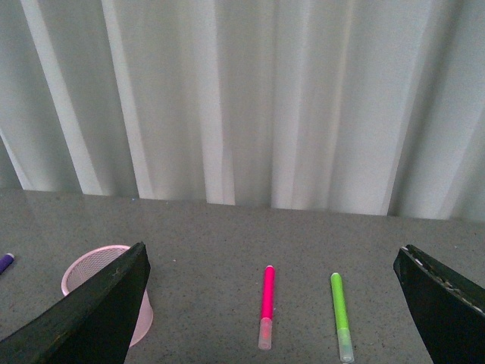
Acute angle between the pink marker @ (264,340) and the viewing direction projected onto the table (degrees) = 8
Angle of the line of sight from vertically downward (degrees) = 61
